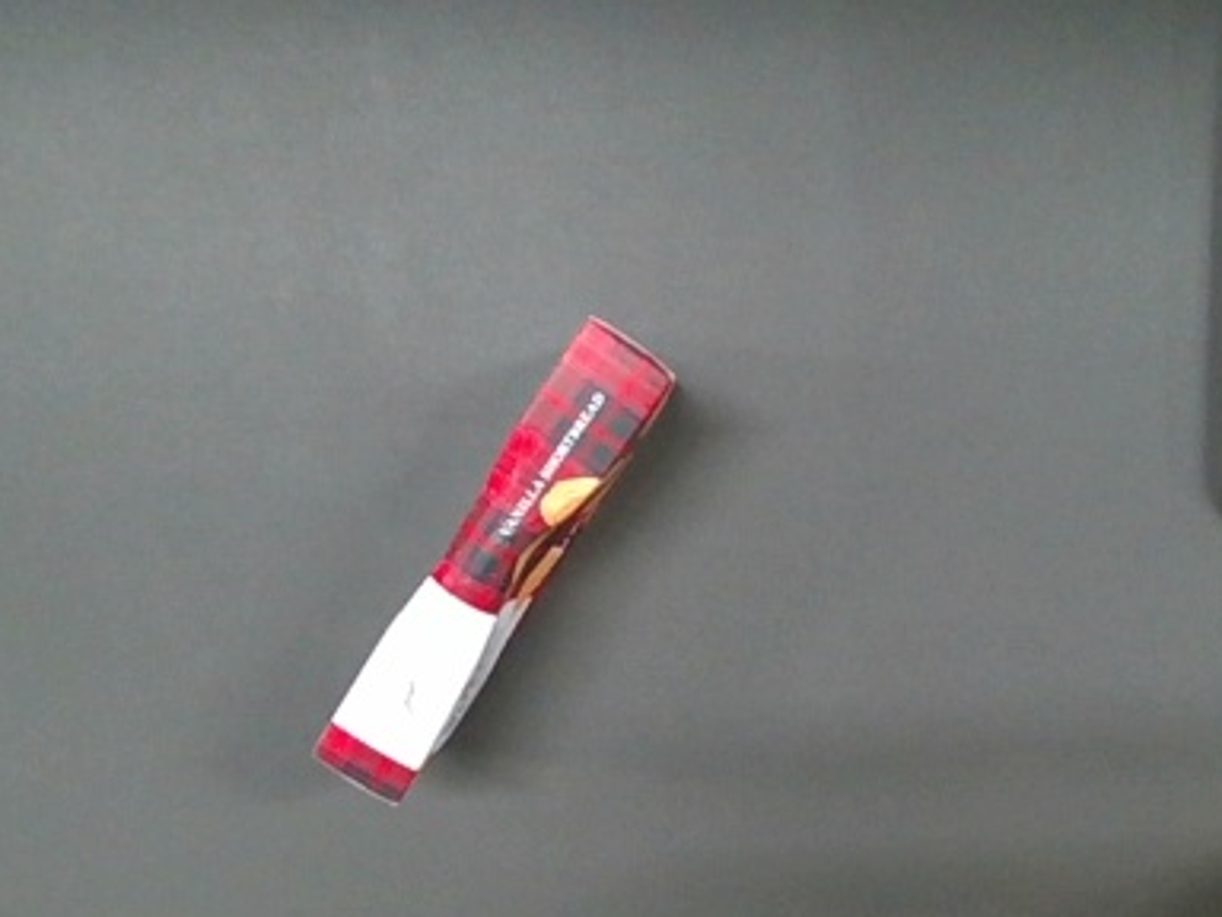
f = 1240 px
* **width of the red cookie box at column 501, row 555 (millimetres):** 41
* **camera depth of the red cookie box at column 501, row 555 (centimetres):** 49.4
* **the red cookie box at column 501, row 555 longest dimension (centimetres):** 21.5
